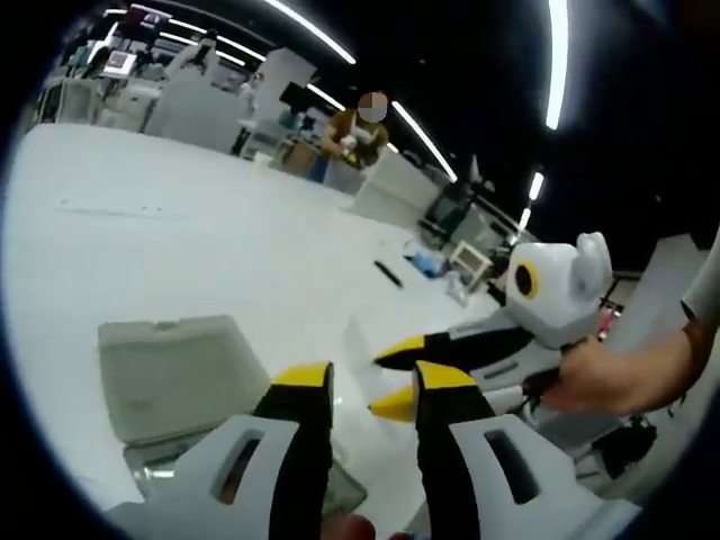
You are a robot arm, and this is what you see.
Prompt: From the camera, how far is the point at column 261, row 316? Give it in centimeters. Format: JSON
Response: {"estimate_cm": 30.6}

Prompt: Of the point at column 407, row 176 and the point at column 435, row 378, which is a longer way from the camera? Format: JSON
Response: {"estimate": "point at column 407, row 176"}

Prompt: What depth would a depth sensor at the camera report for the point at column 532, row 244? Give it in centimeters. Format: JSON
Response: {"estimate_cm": 14.7}

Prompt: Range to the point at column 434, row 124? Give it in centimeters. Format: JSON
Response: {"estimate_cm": 420.4}

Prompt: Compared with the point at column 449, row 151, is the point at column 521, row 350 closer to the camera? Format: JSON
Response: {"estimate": true}

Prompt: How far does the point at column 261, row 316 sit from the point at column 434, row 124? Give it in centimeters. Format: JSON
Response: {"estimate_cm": 506.1}

